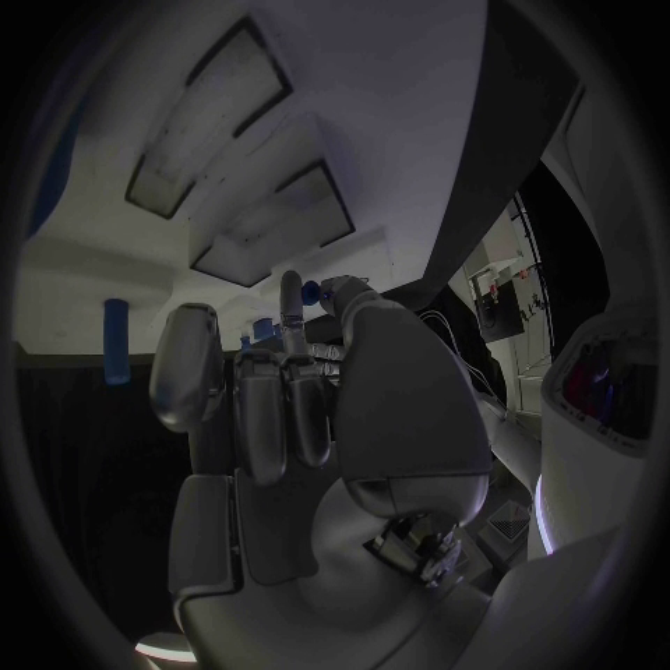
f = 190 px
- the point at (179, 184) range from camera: 3.7cm.
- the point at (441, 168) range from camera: 7.1cm.
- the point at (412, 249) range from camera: 15.4cm.
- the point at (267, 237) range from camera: 8.9cm.
